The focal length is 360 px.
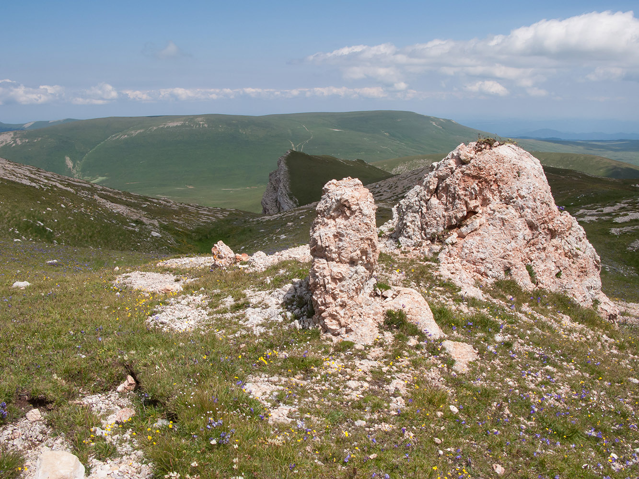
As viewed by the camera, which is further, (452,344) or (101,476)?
(452,344)

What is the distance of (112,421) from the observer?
7.83 metres

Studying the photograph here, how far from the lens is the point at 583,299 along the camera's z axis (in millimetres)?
17141

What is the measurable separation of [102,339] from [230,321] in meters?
4.07

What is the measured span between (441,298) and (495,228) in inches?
209

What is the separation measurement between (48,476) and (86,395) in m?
2.66

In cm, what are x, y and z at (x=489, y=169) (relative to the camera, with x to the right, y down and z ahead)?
(870, -360, 1823)

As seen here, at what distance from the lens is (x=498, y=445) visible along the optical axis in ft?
28.0

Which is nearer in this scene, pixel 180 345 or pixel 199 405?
pixel 199 405

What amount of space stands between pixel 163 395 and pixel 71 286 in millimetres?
11131

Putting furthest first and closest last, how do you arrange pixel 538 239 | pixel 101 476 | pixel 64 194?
pixel 64 194, pixel 538 239, pixel 101 476

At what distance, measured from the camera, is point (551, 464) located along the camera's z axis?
320 inches

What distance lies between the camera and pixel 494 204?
17969 millimetres

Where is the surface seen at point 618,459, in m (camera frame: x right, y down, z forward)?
(7.42, 5.45, 8.83)

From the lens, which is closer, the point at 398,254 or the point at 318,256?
the point at 318,256

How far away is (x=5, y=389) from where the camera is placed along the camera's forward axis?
7.87 meters

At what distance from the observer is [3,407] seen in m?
7.49

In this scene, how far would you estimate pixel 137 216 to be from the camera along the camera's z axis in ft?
186

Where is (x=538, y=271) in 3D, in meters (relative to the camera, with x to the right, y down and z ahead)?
(10.72, 1.58, 17.41)

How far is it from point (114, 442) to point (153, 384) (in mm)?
1436

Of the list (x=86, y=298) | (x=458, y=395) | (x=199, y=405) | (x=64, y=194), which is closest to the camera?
(x=199, y=405)

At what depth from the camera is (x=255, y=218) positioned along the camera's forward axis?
69.9 metres

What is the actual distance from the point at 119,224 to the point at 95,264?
24190 millimetres
